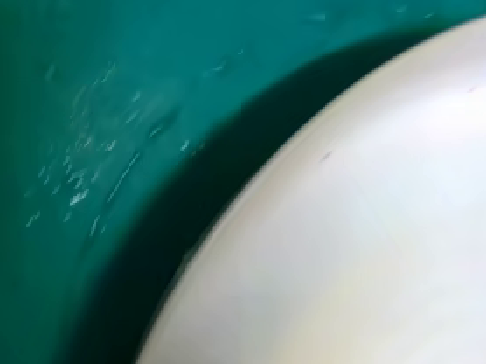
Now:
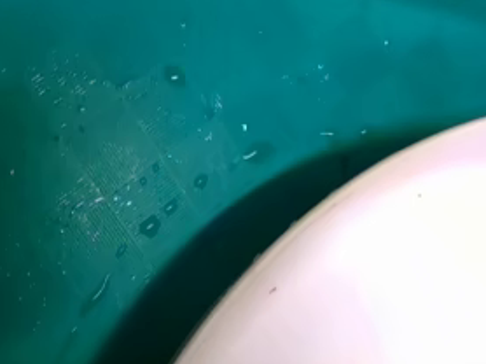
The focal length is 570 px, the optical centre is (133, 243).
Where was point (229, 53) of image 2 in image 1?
out of view
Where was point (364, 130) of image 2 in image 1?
[438, 7]
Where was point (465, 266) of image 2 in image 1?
out of view
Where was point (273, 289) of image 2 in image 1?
[334, 141]
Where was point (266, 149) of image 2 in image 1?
[346, 6]
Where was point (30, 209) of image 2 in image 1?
[117, 18]
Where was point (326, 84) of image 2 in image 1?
out of view
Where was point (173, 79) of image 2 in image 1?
out of view
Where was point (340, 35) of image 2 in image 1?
out of view
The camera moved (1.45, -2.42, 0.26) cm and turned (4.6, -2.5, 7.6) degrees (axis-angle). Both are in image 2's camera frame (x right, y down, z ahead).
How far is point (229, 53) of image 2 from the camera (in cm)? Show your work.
In image 1: out of view, so can't triangulate
Estimated depth ~ 10.4 cm
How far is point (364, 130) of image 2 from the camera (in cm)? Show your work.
In image 1: (438, 7)
Lens distortion: small
Corrected for the turn = (438, 7) rotated by (-4.6, 2.5, -7.6) degrees = (429, 15)
Shift in y = 15 - 130 = -115 px
Pixels from centre = 15 - 243 = -228 px
Depth = (focal length * move down - pixels from centre * move ahead) / shift = (570 * (-2.42) - (-228) * 0.26) / (-115) = (-1379.4 - (-59.28)) / (-115) = -1320.12 / (-115) = 11.5 cm
